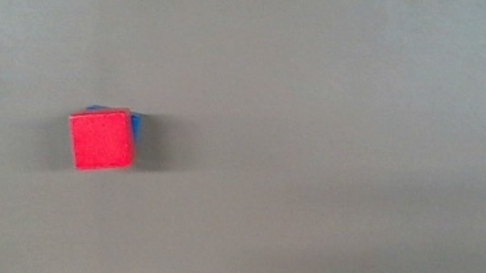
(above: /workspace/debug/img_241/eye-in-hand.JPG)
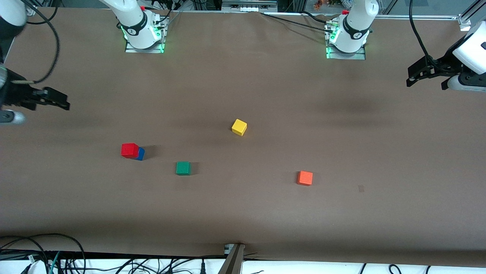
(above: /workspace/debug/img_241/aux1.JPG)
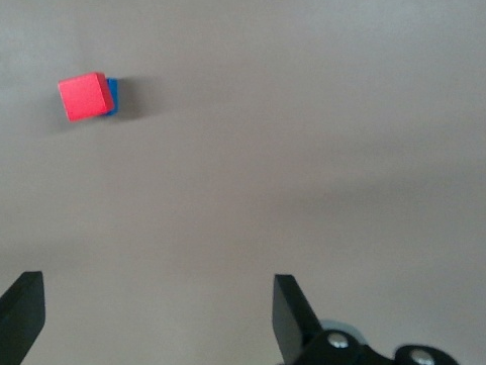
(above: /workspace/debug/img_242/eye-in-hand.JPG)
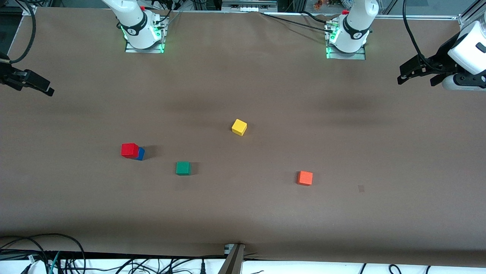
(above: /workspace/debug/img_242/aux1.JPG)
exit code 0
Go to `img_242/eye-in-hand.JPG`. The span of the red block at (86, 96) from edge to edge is 5 centimetres.
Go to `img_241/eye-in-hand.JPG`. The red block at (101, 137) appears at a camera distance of 46 centimetres.
